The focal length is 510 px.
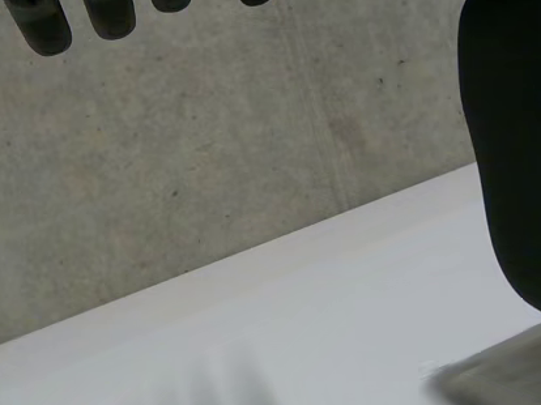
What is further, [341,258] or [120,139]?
[120,139]

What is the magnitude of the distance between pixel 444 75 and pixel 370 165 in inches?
6.54

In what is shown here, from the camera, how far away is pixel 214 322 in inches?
18.21

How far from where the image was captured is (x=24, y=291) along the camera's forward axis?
1.991 ft

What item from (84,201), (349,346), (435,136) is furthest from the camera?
(435,136)

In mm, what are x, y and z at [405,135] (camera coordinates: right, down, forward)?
(186, -93, 703)

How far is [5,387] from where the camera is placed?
471mm

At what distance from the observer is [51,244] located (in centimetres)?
60.8

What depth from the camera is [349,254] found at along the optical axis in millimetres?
523

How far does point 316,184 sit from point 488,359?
1.373 ft

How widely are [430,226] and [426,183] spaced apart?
0.627 feet

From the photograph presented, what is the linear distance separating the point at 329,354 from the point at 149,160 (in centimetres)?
37.2

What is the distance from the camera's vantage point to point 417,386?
27.8 centimetres

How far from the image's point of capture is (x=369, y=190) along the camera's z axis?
699 millimetres

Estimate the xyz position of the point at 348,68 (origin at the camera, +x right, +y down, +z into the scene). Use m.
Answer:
(0.102, -0.177, 0.673)

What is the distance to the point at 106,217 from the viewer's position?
62.0cm

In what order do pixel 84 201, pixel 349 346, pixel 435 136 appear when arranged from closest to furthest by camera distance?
pixel 349 346 < pixel 84 201 < pixel 435 136

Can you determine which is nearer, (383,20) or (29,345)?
(29,345)

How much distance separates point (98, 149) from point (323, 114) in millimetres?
285

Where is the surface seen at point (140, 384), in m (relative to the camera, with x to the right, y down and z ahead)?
(-0.098, 0.138, 0.388)

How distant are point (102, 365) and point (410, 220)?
0.348 meters

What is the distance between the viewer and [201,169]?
642mm
